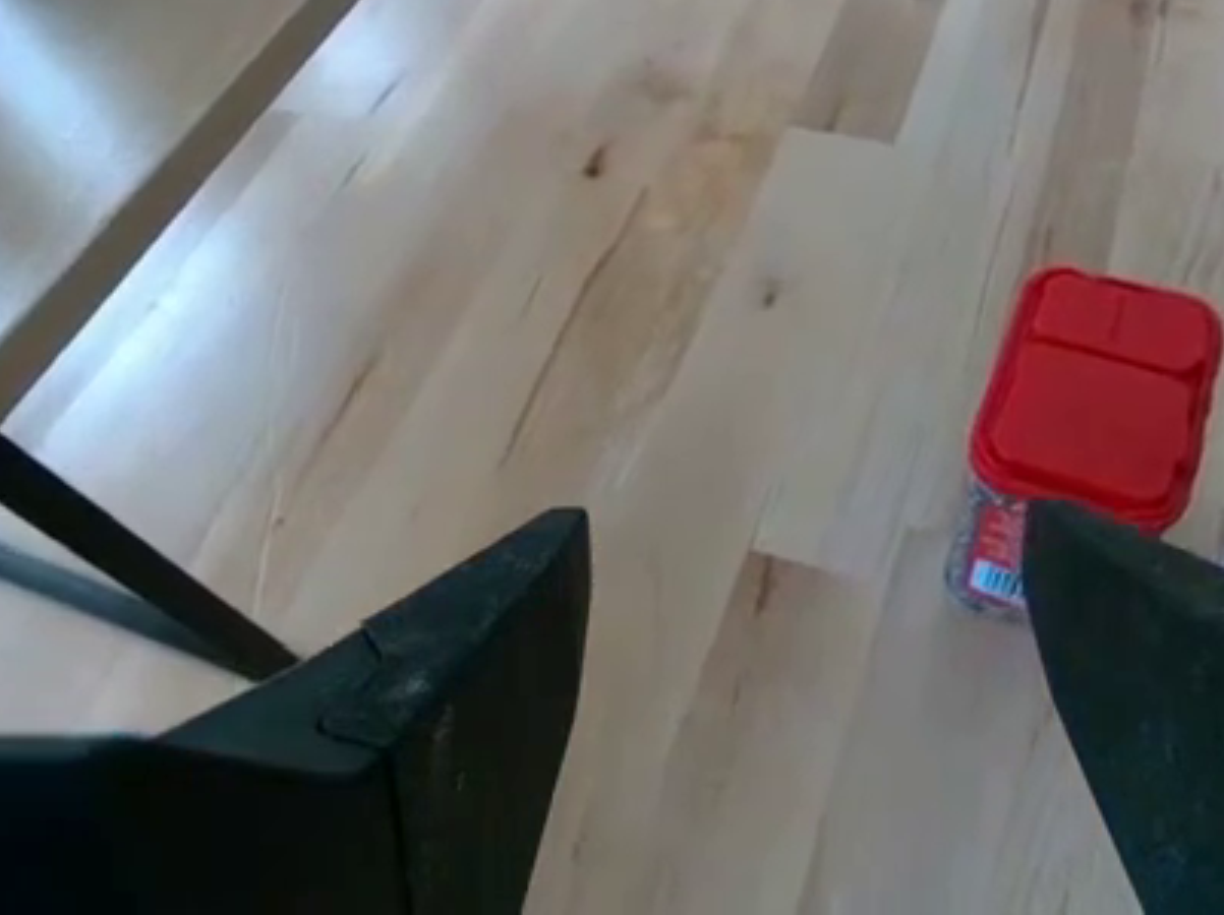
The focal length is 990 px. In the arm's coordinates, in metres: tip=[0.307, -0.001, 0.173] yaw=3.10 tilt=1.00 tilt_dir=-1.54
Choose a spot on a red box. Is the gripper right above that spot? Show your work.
Red box: at (1085, 440)
Going straight down, the gripper lands at: (825, 866)
Offset right in the picture ≈ 0.063 m
Offset up in the picture ≈ 0.069 m
Picture right, in the arm's axes = (cos(yaw), sin(yaw)) = (cos(3.10), sin(3.10)) = (-0.999, 0.042)
Picture up, in the arm's axes = (-sin(yaw), cos(yaw)) = (-0.042, -0.999)
Move = offset right × picture right + offset up × picture up = 0.063 × (-0.999, 0.042) + 0.069 × (-0.042, -0.999) = (-0.066, -0.066) m
Target = tip + move = (0.307, -0.001) + (-0.066, -0.066) = (0.241, -0.067) m
Length of the move = √((-0.066)² + (-0.066)²) = 0.093 m
Lined up (within 0.02 m)? 0.093 ≥ 0.02, so no
